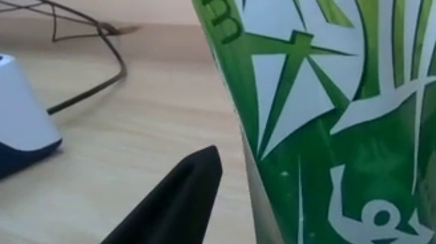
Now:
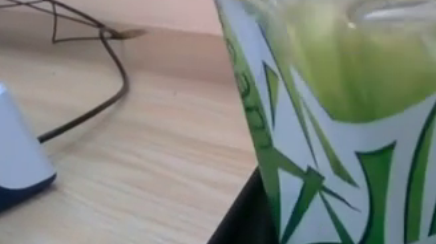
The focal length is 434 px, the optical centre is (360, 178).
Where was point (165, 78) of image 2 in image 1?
[160, 63]
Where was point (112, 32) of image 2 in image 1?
[109, 29]
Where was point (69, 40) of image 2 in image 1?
[69, 38]
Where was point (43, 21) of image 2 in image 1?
[43, 25]
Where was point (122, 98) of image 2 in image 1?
[121, 81]
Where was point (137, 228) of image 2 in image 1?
[138, 177]
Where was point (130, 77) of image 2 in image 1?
[128, 64]
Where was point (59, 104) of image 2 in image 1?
[61, 88]
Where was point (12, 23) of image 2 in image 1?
[13, 27]
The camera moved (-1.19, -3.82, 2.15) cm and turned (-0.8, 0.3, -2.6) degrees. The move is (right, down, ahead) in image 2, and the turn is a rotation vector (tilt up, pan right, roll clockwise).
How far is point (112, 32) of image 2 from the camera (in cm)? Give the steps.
Match in image 1: (109, 29)
Lens distortion: small
Corrected for the turn = (109, 29) rotated by (0.8, -0.3, 2.6) degrees = (112, 10)
Disparity in y = 10 − 32 = -22 px
Pixels from centre = 10 − 178 = -168 px
Depth = (focal length × move down − pixels from centre × move ahead) ÷ disparity = (434 × (-3.82) − (-168) × 2.15) ÷ (-22) = (-1657.88 − (-361.2)) ÷ (-22) = -1296.68 ÷ (-22) = 58.9 cm
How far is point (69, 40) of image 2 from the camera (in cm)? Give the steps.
Match in image 1: (69, 38)
Lens distortion: too large to triangulate
Estimated depth ≈ 55.9 cm
